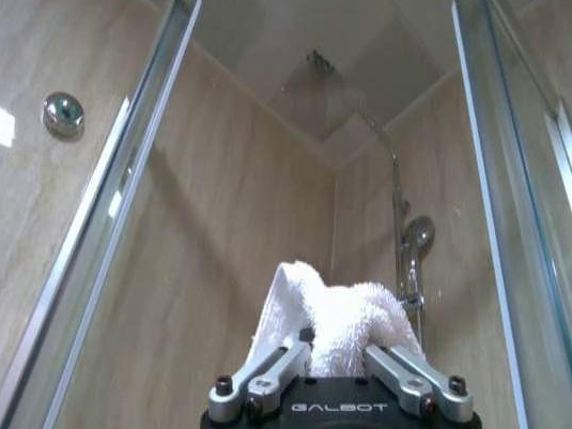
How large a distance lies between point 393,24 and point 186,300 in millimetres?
936

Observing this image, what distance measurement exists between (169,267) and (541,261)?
891 millimetres

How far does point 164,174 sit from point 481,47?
888 millimetres

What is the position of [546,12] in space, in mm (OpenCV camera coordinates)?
(789, -459, 996)

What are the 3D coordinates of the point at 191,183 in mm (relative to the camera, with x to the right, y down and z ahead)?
(-300, -75, 1145)

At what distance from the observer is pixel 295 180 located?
1.453 meters

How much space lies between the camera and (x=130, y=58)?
114.9 centimetres

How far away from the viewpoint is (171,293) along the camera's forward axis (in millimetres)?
995

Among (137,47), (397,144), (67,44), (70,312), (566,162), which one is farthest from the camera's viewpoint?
(397,144)

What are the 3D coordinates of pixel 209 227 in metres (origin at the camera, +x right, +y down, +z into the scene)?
(-0.244, 0.031, 1.134)

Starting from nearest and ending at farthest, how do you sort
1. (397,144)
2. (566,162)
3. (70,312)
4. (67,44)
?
(70,312) < (566,162) < (67,44) < (397,144)

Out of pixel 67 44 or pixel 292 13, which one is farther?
pixel 292 13

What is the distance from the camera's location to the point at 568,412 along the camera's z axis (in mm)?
340

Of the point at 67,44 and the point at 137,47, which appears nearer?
the point at 67,44

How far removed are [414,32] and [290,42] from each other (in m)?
0.430

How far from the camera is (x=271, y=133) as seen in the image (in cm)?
145.0

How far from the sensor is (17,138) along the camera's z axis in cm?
88.4

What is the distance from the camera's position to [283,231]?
52.19 inches

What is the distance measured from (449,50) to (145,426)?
4.097ft

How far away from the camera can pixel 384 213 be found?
1.279 meters

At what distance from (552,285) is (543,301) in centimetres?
2.0

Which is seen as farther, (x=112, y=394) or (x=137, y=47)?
(x=137, y=47)

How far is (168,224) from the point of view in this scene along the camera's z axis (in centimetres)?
105.5
